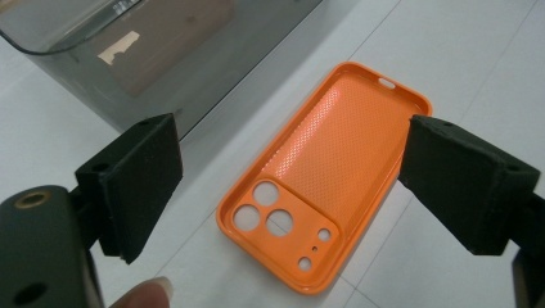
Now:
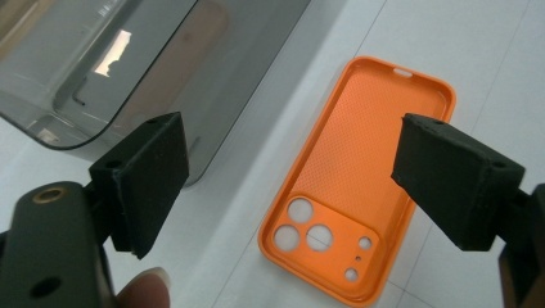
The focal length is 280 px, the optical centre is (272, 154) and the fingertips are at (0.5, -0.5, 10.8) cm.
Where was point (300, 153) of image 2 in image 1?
[275, 137]
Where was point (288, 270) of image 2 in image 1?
[243, 250]
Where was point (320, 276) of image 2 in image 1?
[273, 261]
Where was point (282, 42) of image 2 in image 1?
[279, 39]
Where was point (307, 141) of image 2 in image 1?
[283, 131]
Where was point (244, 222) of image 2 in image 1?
[207, 196]
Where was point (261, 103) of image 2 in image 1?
[248, 89]
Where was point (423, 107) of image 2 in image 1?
[401, 117]
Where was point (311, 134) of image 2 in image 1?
[289, 121]
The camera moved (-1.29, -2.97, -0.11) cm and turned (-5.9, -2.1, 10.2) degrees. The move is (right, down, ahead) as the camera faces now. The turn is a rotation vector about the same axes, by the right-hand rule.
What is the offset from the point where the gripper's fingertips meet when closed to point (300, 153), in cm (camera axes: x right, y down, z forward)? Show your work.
Match in image 1: (275, 137)
Lens distortion: small
With the camera's turn undone = (275, 137) rotated by (5.9, 2.1, -10.2) degrees = (280, 107)
Disparity in y = 107 − 153 = -46 px
Pixels from centre = 107 − 154 = -47 px
Depth = (focal length × move down − pixels from centre × move ahead) ÷ disparity = (280 × (-2.97) − (-47) × (-0.11)) ÷ (-46) = (-831.6 − 5.17) ÷ (-46) = -836.77 ÷ (-46) = 18.2 cm
Right of the camera = (x − centre x) × depth ÷ focal length = (300 − 272) × 18.2 ÷ 280 = 1.8 cm
Down from the camera = (y − centre y) × depth ÷ focal length = (153 − 154) × 18.2 ÷ 280 = -0.1 cm
Offset = (right, down, depth) − fingertips = (1.8, -0.1, 18.2) − (0.5, -0.5, 10.8) = (1.3, 0.4, 7.4) cm
Is that point where the fingertips would close? no
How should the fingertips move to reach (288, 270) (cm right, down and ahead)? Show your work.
Match in image 1: (243, 250)
Lens distortion: small
With the camera's turn undone = (243, 250) rotated by (5.9, 2.1, -10.2) degrees = (268, 221)
Disparity in y = 221 − 270 = -49 px
Pixels from centre = 221 − 154 = 67 px
Depth = (focal length × move down − pixels from centre × move ahead) ÷ disparity = (280 × (-2.97) − 67 × (-0.11)) ÷ (-49) = (-831.6 − (-7.37)) ÷ (-49) = -824.23 ÷ (-49) = 16.8 cm
Right of the camera = (x − centre x) × depth ÷ focal length = (288 − 272) × 16.8 ÷ 280 = 1.0 cm
Down from the camera = (y − centre y) × depth ÷ focal length = (270 − 154) × 16.8 ÷ 280 = 7.0 cm
Offset = (right, down, depth) − fingertips = (1.0, 7.0, 16.8) − (0.5, -0.5, 10.8) = (0.5, 7.5, 6.0) cm
Is that point where the fingertips would close? no
